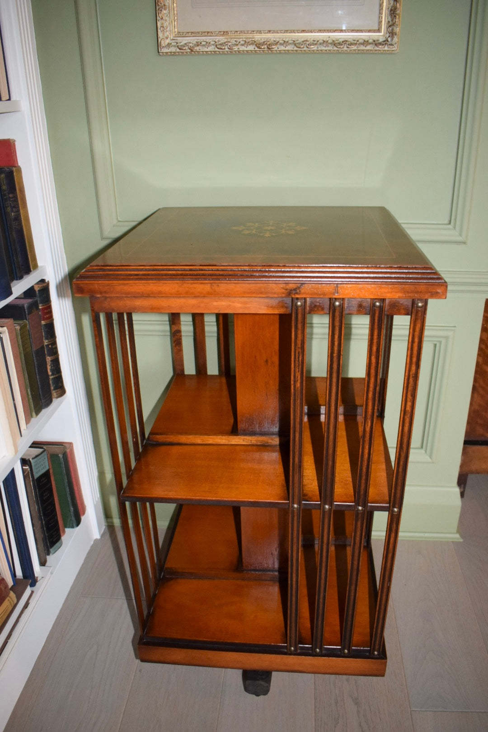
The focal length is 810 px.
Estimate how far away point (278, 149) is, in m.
1.612
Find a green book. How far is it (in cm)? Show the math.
Location: (28, 367)
Opposite edges: (20, 321), (36, 415)
Size in pixels = √((36 - 20)² + (415 - 321)²) = 95 px
Physical size ≈ 19.1 cm
Distance from the camera = focal length · physical size / size in pixels = 810 · 19.1 / 95 = 162.9 cm
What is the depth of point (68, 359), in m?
1.770
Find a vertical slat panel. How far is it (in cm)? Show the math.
Location: (296, 462)
Opposite edges: (290, 650), (299, 298)
Size in pixels = √((299 - 290)² + (650 - 298)²) = 352 px
Physical size ≈ 57.1 cm
Distance from the camera = focal length · physical size / size in pixels = 810 · 57.1 / 352 = 131.4 cm
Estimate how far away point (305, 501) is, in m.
1.354
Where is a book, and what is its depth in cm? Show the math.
Location: (49, 335)
Opposite edges: (39, 281), (59, 395)
Size in pixels = √((59 - 39)² + (395 - 281)²) = 116 px
Physical size ≈ 24.0 cm
Distance from the camera = focal length · physical size / size in pixels = 810 · 24.0 / 116 = 167.6 cm
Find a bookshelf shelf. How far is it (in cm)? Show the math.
Location: (260, 429)
Opposite edges: (260, 210), (260, 668)
Size in pixels = 668 - 210 = 458 px
Physical size ≈ 81.8 cm
Distance from the camera = focal length · physical size / size in pixels = 810 · 81.8 / 458 = 144.7 cm
